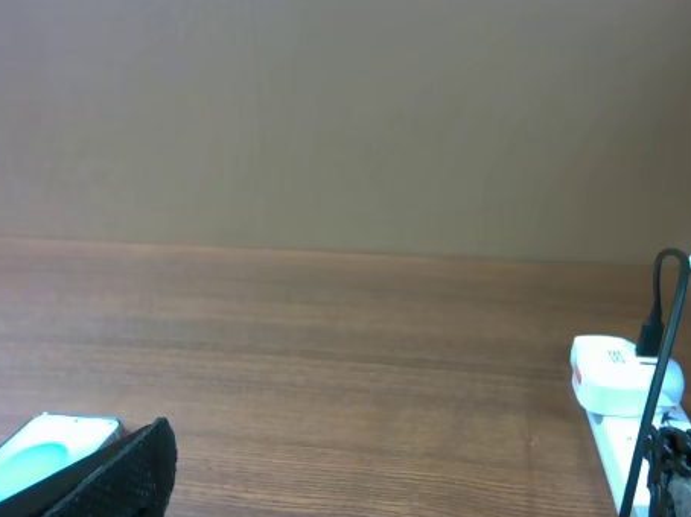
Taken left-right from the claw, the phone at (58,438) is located 24 centimeters to the left.
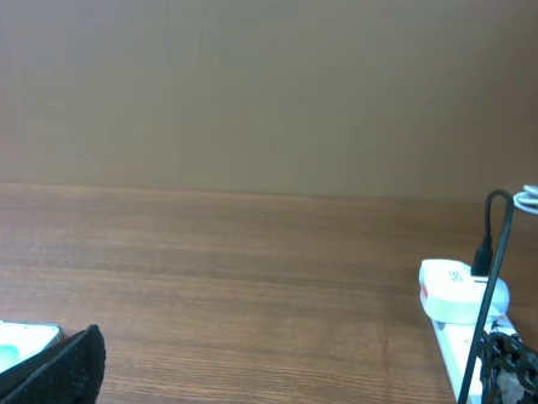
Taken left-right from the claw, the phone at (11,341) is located 24 centimeters to the left.
